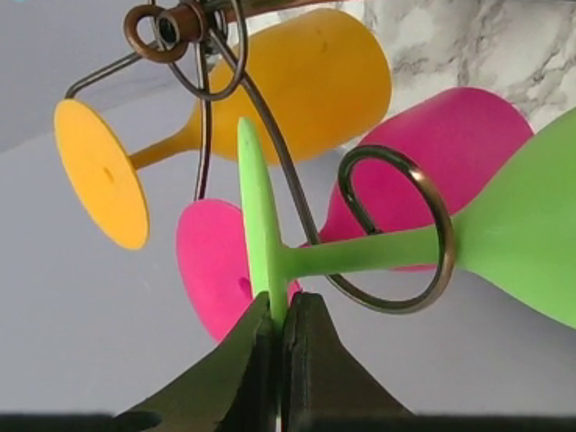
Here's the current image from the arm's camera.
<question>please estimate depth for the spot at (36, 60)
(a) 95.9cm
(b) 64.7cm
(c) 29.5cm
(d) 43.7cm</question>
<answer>(b)</answer>
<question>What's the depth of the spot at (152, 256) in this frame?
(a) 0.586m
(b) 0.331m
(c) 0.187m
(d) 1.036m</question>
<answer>(a)</answer>
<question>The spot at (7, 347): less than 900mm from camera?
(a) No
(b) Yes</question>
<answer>(b)</answer>
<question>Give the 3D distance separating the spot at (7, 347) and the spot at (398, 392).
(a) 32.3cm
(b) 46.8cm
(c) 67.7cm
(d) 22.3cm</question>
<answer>(a)</answer>
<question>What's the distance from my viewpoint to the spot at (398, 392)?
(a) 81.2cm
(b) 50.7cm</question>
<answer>(b)</answer>
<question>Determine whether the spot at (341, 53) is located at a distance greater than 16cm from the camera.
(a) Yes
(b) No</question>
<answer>(a)</answer>
